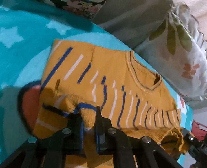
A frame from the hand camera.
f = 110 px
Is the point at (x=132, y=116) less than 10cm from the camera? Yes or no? no
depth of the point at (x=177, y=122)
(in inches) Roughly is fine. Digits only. 12
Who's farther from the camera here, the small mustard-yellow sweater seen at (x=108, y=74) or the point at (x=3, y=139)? small mustard-yellow sweater seen at (x=108, y=74)
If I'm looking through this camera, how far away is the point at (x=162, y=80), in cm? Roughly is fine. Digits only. 30
